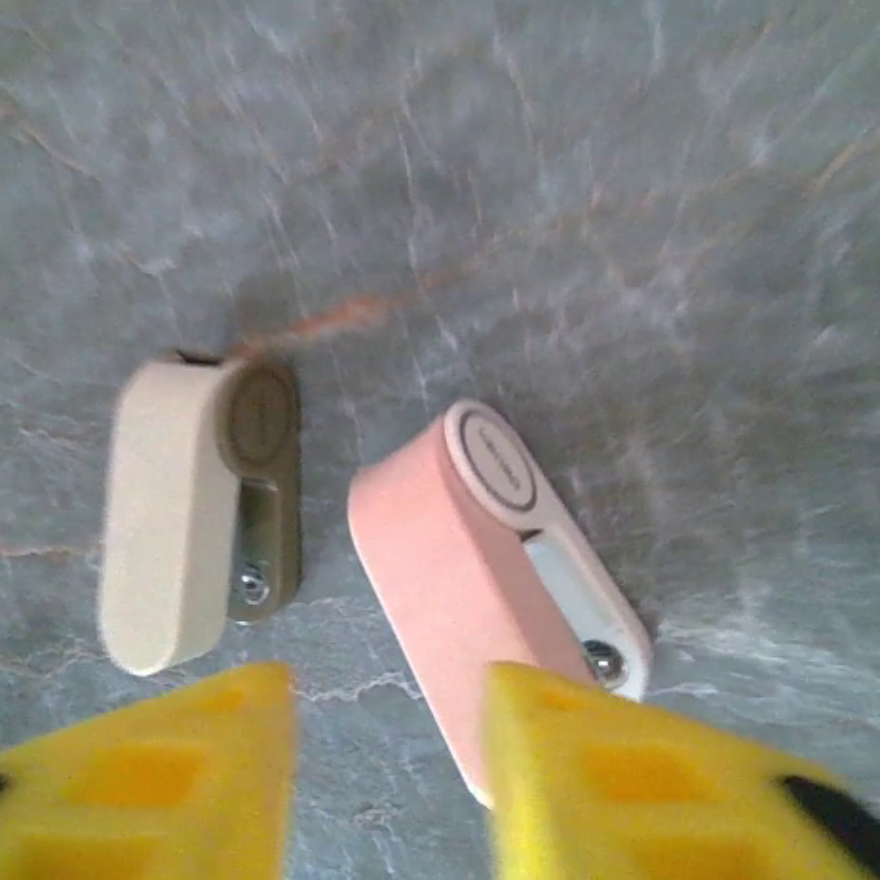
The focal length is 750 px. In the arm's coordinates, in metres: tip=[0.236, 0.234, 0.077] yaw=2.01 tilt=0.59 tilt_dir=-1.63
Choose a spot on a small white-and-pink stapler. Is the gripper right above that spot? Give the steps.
Small white-and-pink stapler: pixel (479, 561)
Where the gripper would land: (473, 620)
Error right in the image ~ 0.000 m
Error up in the image ~ 0.009 m
Image right, in the arm's axes = (cos(yaw), sin(yaw)) = (cos(2.01), sin(2.01)) = (-0.425, 0.905)
Image up, in the arm's axes = (-sin(yaw), cos(yaw)) = (-0.905, -0.425)
Move = error right * image right + error up * image up = 0.000 * (-0.425, 0.905) + 0.009 * (-0.905, -0.425) = (-0.008, -0.004) m
Goal = tip + move = (0.236, 0.234) + (-0.008, -0.004) = (0.228, 0.230) m
Length of the move = sqrt((-0.008)**2 + (-0.004)**2) = 0.009 m
Lined up (within 0.02 m)? 0.009 < 0.02, so yes
